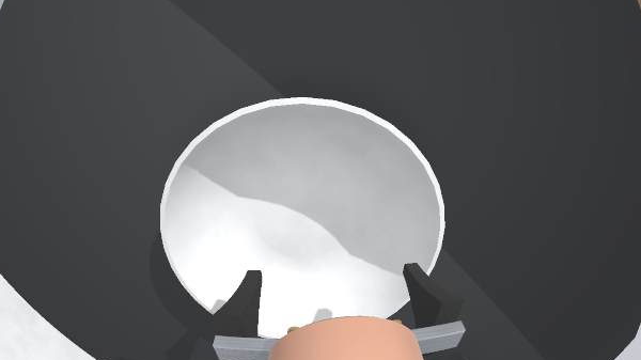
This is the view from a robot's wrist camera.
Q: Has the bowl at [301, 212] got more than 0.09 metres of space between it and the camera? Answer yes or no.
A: Yes
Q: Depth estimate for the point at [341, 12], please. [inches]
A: About 5.8 inches from the camera.
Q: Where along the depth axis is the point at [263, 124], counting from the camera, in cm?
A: 14.6 centimetres.
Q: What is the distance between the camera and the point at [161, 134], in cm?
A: It's about 16.8 centimetres away.
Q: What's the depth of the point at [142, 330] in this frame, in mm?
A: Maybe 240 millimetres.
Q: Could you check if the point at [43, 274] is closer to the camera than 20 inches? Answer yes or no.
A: Yes
